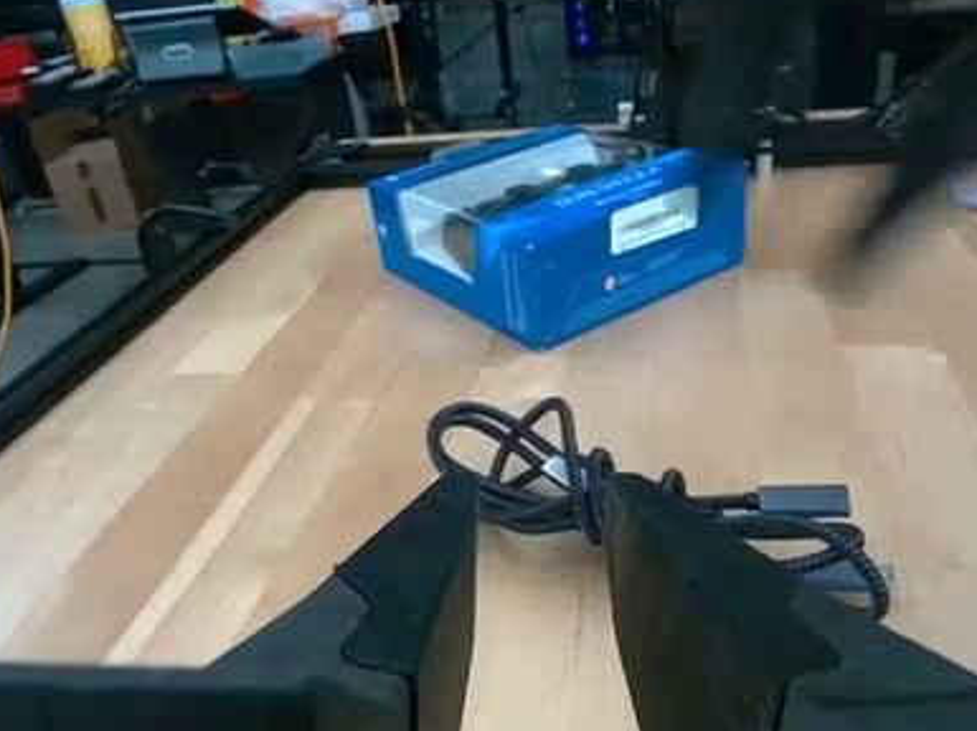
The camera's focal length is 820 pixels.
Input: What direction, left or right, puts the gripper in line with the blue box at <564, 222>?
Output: From what I can see, right.
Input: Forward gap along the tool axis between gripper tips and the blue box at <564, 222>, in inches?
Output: Estimated 13.9in.
